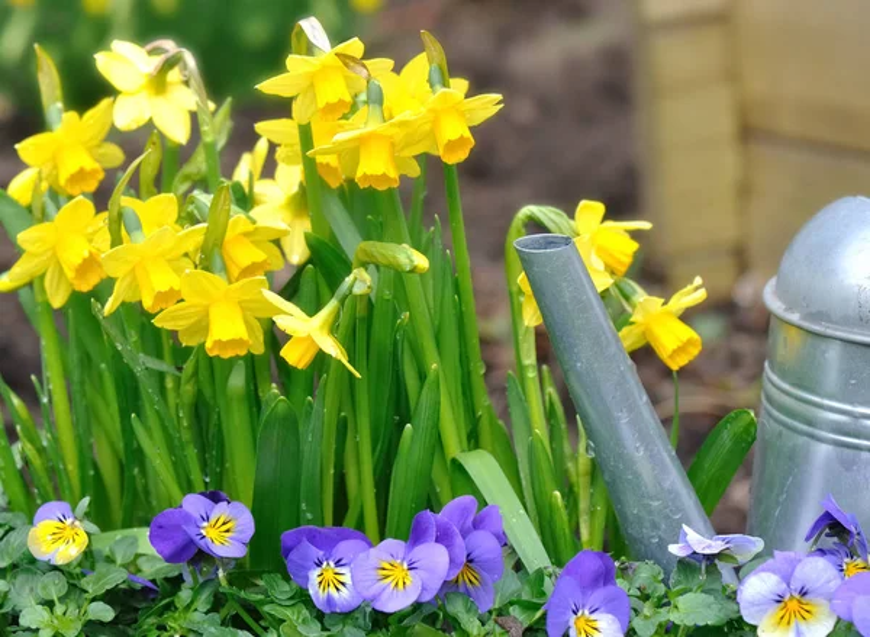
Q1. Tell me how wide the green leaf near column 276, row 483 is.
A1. 0.020 m

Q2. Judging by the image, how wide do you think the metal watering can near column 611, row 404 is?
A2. 0.172 m

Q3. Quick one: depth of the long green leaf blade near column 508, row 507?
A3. 0.825 m

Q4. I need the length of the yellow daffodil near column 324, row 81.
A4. 0.057 m

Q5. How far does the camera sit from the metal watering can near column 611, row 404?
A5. 0.801 m

